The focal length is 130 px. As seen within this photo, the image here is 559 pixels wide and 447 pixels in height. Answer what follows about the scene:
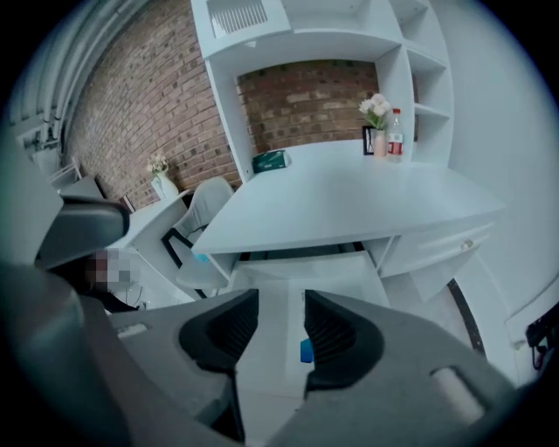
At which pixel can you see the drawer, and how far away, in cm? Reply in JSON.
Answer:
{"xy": [346, 276], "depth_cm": 31.2}

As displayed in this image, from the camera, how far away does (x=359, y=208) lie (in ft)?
0.77

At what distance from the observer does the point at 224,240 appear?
0.23 m

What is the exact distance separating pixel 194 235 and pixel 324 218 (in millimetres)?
874

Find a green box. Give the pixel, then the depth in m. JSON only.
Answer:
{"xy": [270, 160], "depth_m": 0.575}

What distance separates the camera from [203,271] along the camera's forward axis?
0.60 meters

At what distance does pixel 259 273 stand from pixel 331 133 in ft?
2.54

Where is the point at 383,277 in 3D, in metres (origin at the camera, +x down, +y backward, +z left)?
(0.133, -0.267, -0.255)

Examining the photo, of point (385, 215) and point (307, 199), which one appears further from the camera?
point (307, 199)

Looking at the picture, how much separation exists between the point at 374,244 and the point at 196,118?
3.396ft

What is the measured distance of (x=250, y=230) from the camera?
0.24m

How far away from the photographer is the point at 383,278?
0.29 meters

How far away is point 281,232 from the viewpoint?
222 millimetres

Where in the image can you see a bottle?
[395, 134]

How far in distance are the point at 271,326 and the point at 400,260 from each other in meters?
0.33

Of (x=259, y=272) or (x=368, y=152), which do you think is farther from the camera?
(x=368, y=152)

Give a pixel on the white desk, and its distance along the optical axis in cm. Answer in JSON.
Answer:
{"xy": [349, 205], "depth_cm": 24.7}

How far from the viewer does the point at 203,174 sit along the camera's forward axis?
80.3 centimetres

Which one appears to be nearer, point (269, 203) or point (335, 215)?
point (335, 215)

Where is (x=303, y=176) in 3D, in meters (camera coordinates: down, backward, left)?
(-0.162, -0.435, -0.077)

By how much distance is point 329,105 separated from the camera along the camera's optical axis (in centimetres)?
52.9
